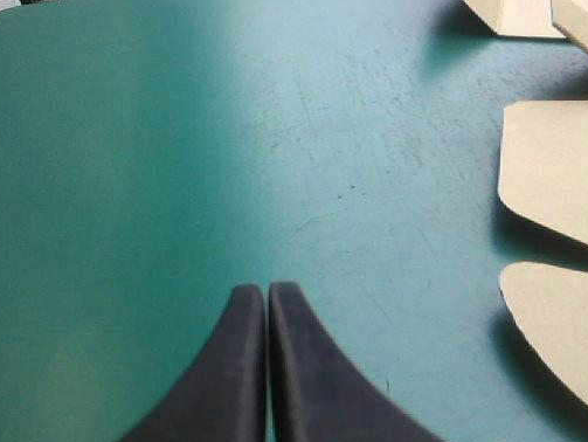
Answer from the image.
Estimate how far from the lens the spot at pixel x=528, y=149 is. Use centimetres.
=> Looks like 40.8 centimetres.
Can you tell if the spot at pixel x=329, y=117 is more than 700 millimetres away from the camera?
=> No.
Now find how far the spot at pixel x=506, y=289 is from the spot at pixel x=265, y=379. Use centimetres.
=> About 25.3 centimetres, straight-line.
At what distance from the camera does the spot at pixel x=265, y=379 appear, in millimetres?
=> 104 millimetres, roughly.
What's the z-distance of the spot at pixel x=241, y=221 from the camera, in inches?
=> Depth: 15.0 inches.
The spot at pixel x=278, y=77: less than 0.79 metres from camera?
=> Yes.
